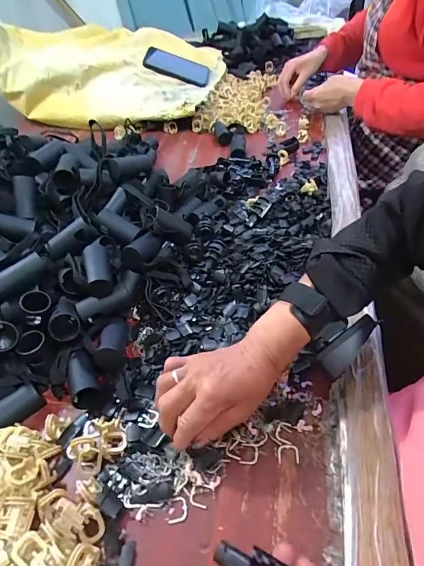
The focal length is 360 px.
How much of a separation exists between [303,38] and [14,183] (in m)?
1.116

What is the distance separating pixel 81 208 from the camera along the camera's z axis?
512mm

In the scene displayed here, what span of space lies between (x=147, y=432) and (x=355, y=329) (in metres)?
0.224

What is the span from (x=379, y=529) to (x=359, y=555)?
0.025 m

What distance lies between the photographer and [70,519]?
11.65 inches

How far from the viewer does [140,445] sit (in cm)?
34.7

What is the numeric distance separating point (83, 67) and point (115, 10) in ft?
3.403

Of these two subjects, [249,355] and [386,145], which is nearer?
[249,355]

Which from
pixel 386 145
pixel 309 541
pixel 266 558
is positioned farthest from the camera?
pixel 386 145

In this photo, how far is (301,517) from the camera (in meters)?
0.297

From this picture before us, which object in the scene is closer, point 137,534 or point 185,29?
point 137,534

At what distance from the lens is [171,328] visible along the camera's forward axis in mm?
428

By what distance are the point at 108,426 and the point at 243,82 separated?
926 millimetres

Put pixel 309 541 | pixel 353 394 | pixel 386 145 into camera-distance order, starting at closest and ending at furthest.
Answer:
1. pixel 309 541
2. pixel 353 394
3. pixel 386 145

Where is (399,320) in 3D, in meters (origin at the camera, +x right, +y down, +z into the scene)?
(0.293, 0.059, 0.562)

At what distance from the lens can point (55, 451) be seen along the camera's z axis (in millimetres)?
351

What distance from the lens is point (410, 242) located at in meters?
0.299

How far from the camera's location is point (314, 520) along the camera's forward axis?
0.294 m

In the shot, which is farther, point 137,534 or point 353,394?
point 353,394

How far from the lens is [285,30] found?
1.165m

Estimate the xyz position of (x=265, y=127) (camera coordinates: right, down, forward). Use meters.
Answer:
(0.120, -0.345, 0.800)

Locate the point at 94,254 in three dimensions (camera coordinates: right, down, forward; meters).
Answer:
(-0.140, -0.034, 0.428)

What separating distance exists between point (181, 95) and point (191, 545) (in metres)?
0.883
